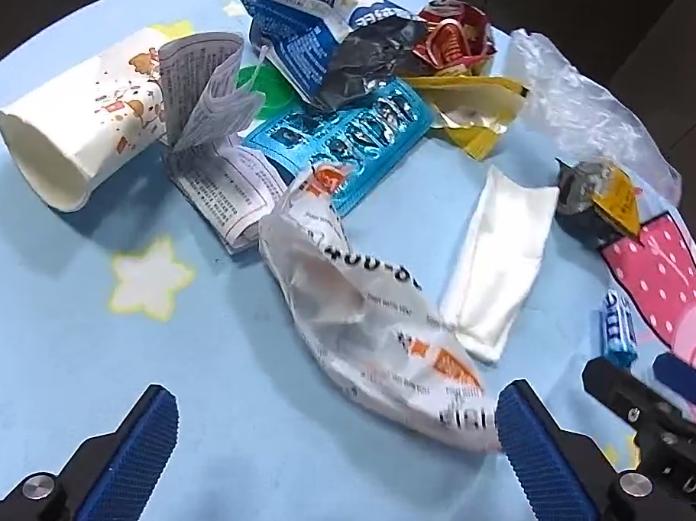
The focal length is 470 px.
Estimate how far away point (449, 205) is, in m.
0.25
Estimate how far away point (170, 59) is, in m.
0.15
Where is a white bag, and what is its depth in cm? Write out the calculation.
Position in the image: (368, 324)
Edges: (283, 197), (450, 444)
Apparent size = √((450 - 283)² + (444 - 197)²) = 298 px
Actual size ≈ 11.4 cm
Depth = focal length · actual size / apparent size = 470 · 11.4 / 298 = 18.0 cm
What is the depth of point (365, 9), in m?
0.21
